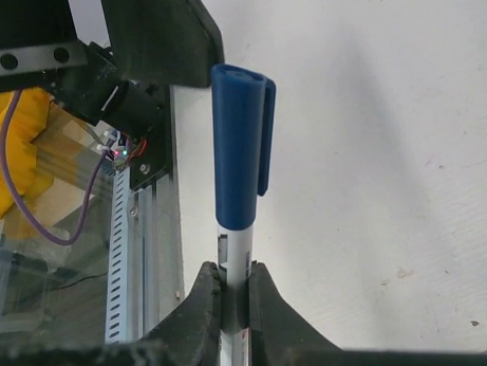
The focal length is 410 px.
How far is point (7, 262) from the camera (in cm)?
71.6
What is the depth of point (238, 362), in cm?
13.8
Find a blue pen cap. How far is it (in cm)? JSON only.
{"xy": [243, 93], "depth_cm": 8.7}
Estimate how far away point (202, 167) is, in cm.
45.8
